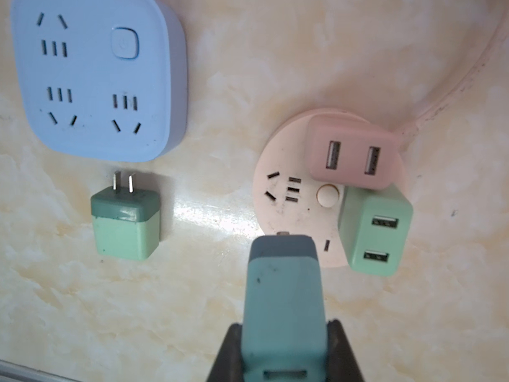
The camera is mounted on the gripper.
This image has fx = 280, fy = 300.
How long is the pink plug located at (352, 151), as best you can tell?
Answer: That's around 4.1 cm.
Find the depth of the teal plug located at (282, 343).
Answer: It's 7.8 cm away.
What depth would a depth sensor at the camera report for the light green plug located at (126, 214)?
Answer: Estimated at 19.9 cm.
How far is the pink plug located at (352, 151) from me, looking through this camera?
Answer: 12.8 cm or so.
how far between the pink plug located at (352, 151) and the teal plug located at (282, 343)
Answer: Estimated: 8.1 cm.
